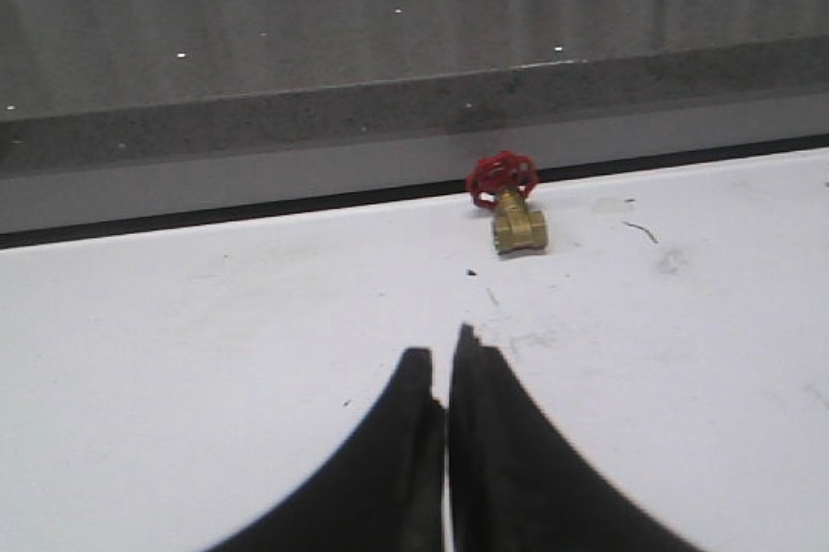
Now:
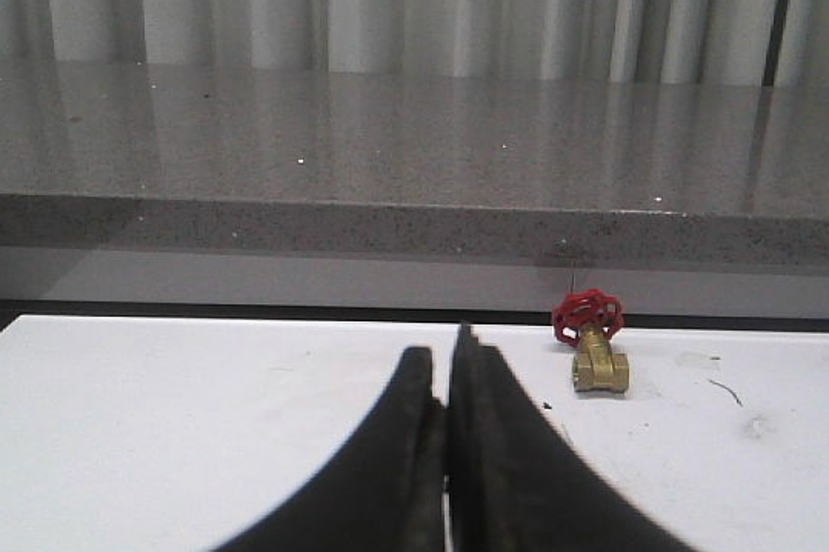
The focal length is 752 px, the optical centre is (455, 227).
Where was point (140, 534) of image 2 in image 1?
[75, 464]
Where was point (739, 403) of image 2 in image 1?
[653, 241]
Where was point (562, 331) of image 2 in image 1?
[478, 196]
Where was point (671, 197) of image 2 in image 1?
[574, 44]
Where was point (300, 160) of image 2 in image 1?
[184, 54]
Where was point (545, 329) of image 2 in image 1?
[461, 197]
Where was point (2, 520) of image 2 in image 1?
out of view
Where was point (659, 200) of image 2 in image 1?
[560, 49]
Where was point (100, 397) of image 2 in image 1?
[11, 335]
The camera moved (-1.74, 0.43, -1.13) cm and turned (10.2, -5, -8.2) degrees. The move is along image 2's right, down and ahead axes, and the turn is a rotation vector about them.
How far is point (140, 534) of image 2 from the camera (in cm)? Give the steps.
Same point in image 1: (75, 464)
Lens distortion: small
With the camera's turn undone = (75, 464) rotated by (-10.2, 5, 8.2) degrees = (92, 552)
Parallax in x = 92 - 140 = -48 px
Pixels from centre = 92 - 455 = -363 px
Depth = (focal length × move right - pixels from centre × move ahead) / parallax = (752 × (-1.74) - (-363) × (-1.13)) / (-48) = (-1308.48 - 410.19) / (-48) = -1718.67 / (-48) = 35.8 cm
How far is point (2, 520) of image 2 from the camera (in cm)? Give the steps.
Same point in image 1: out of view, so can't triangulate
Estimated depth ≈ 37.3 cm
